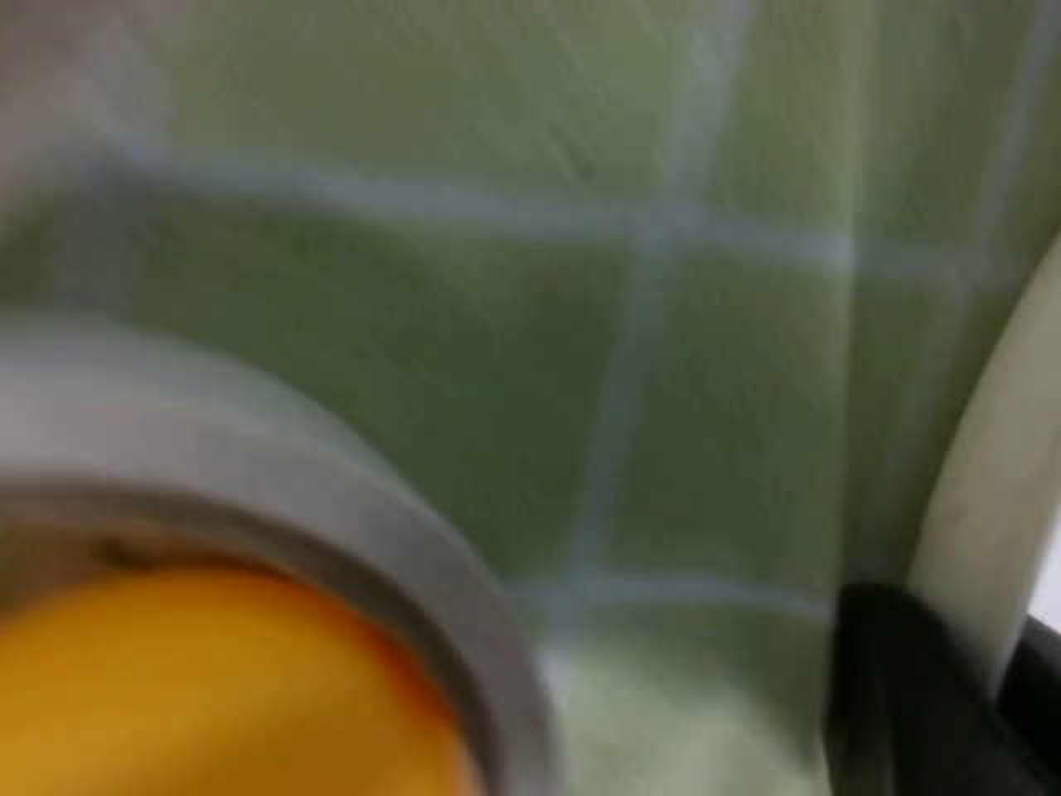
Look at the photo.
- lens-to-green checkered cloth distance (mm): 98
